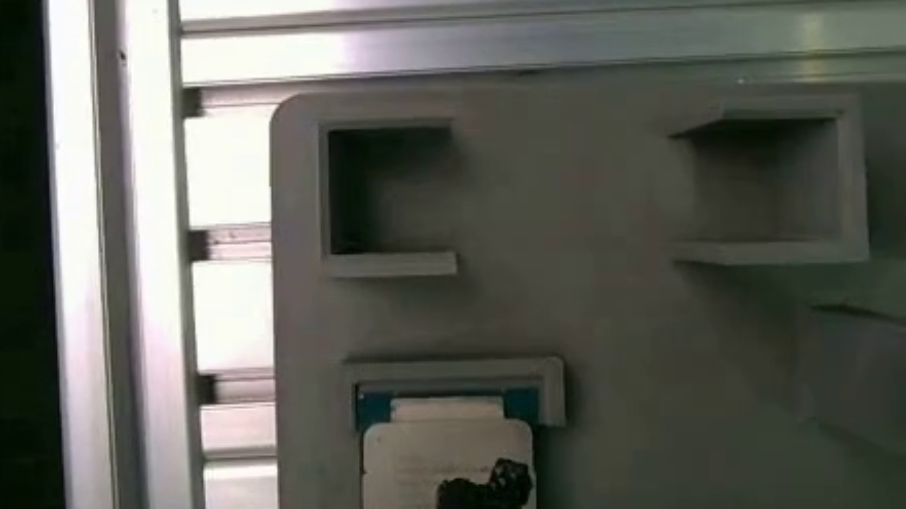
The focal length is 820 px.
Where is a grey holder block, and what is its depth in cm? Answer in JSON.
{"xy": [773, 161], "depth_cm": 21.7}
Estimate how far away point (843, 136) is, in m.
0.184
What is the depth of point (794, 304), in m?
0.221
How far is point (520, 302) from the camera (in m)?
0.220
